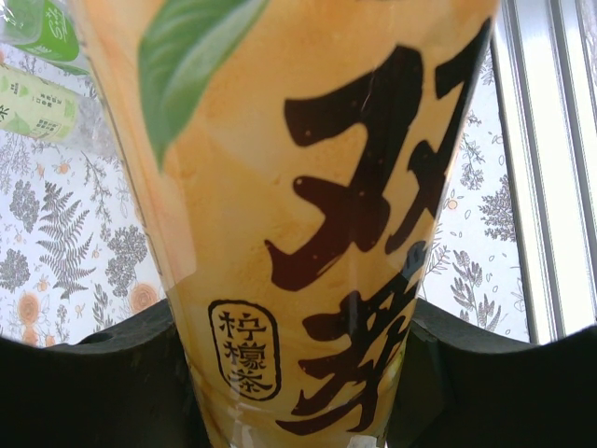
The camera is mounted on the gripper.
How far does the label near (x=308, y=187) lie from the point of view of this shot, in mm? The label near (x=308, y=187) sits about 50 millimetres away.
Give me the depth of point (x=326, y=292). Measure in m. 0.060 metres or so.
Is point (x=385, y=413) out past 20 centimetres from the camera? Nope
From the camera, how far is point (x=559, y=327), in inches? Approximately 11.0 inches.
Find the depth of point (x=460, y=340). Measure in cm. About 7.5 centimetres.
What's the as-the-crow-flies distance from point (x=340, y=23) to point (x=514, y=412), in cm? That's roughly 5.6 centimetres.
